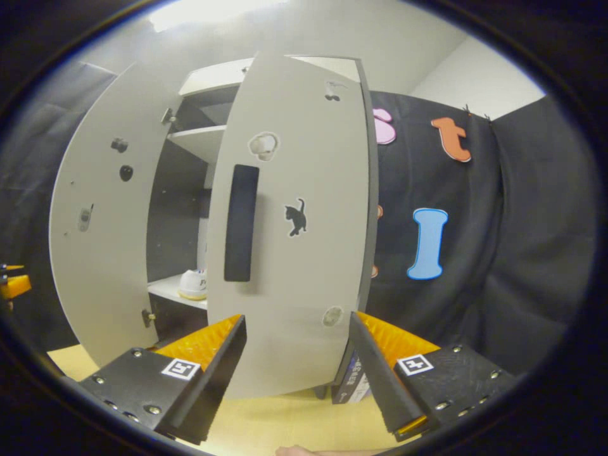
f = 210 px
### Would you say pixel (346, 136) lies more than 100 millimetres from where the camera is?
yep

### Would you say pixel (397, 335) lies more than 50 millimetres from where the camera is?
yep

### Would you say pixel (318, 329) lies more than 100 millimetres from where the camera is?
yep

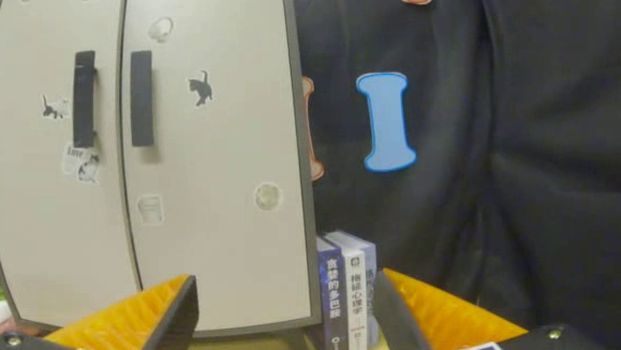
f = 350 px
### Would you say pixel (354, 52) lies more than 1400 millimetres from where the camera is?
nope

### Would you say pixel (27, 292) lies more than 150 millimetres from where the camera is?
yep

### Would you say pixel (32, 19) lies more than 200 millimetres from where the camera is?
yep

